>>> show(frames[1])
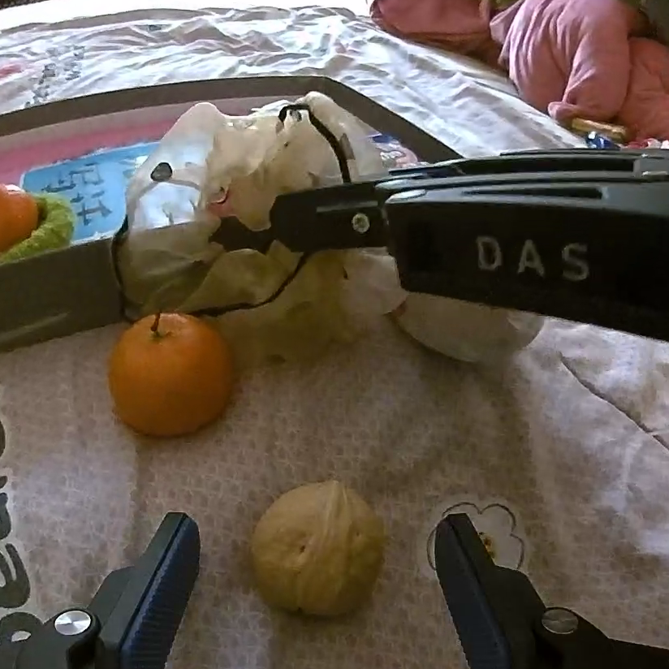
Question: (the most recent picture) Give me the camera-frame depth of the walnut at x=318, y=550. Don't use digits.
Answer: one hundred twelve millimetres

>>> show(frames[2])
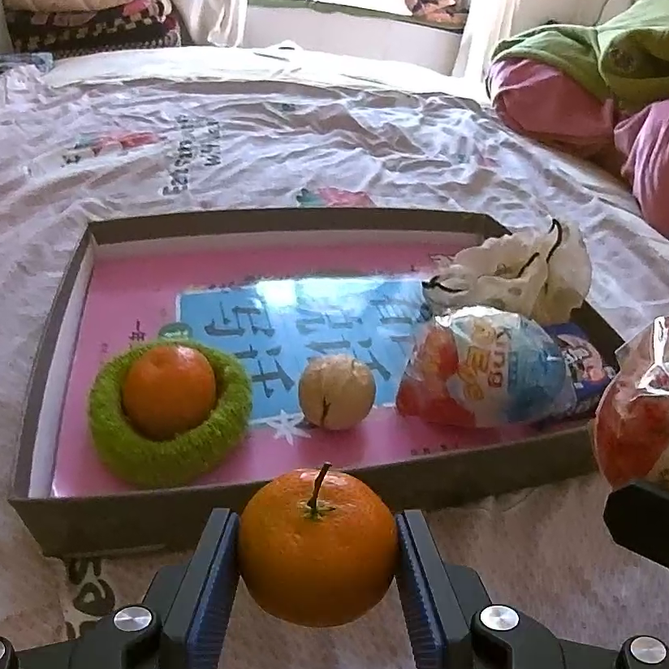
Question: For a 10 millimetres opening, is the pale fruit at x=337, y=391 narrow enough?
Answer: no

